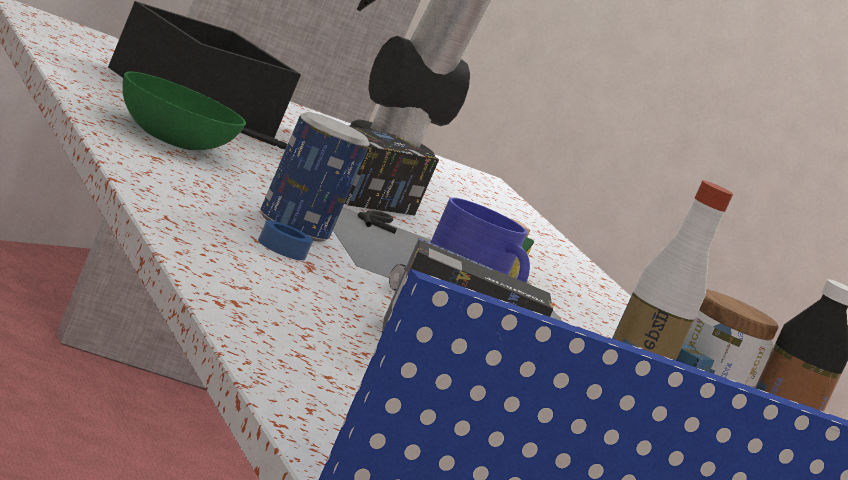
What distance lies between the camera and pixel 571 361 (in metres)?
1.743

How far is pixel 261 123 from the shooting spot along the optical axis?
300.6 centimetres

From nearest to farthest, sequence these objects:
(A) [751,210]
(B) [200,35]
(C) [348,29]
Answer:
(B) [200,35] → (C) [348,29] → (A) [751,210]

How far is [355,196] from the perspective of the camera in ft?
9.311

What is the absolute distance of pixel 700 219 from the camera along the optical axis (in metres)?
2.330

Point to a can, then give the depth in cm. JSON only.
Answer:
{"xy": [315, 175], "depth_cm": 255.8}

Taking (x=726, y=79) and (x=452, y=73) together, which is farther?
(x=726, y=79)

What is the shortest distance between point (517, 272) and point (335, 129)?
0.371m

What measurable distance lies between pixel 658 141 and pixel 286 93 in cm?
316.0

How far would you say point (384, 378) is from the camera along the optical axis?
1708 mm

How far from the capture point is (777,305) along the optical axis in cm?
590.9

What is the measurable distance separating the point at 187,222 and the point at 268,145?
0.565m

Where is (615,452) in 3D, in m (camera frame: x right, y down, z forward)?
(0.129, 0.143, 1.774)

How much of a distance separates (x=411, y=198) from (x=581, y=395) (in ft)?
3.889

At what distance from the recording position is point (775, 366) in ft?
7.991

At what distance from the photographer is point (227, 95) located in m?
2.962

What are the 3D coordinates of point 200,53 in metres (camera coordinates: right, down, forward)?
(-0.247, -0.206, 2.917)

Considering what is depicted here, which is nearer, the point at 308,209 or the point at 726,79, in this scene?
the point at 308,209
